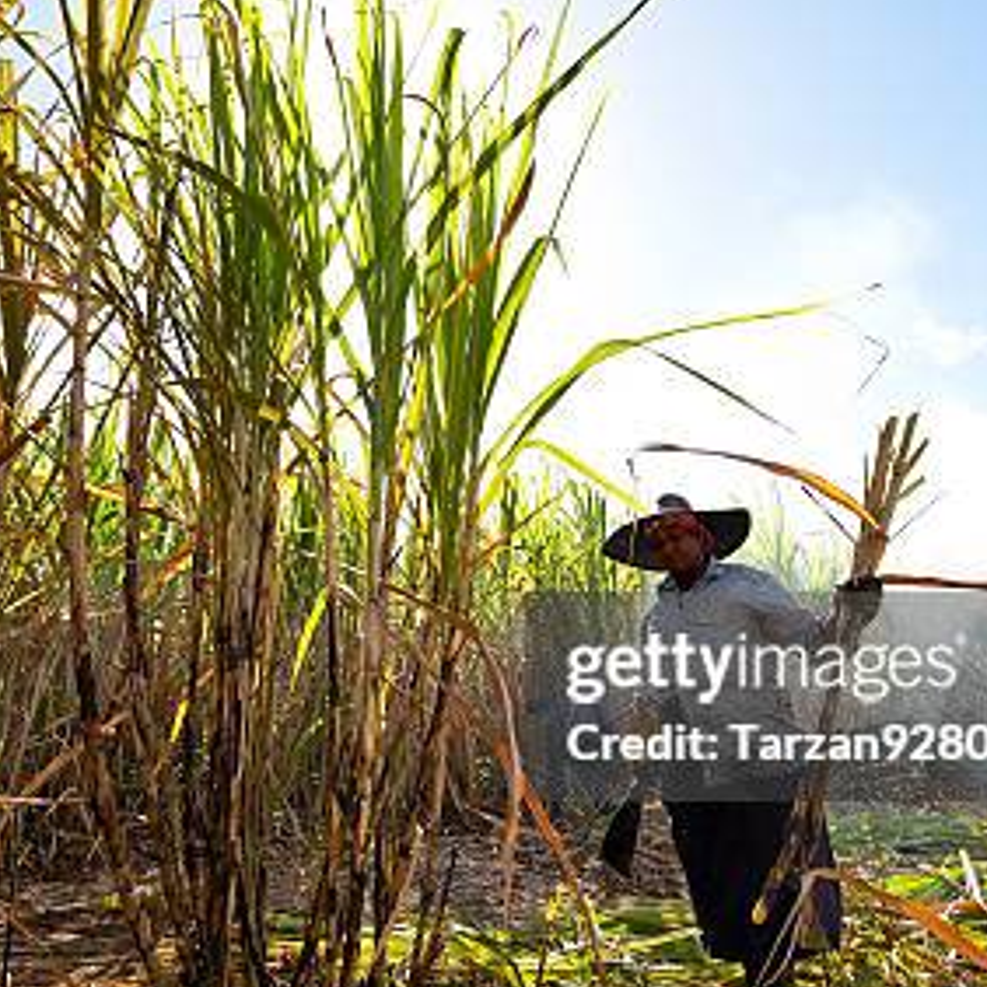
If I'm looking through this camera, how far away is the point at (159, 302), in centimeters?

251.1 cm

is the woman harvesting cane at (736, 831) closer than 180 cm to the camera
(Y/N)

N

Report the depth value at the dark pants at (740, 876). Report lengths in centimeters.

430.3 cm

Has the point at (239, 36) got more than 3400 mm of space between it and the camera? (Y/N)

N

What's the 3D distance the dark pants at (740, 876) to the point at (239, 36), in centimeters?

290.5 cm

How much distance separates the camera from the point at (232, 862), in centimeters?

259.7 cm

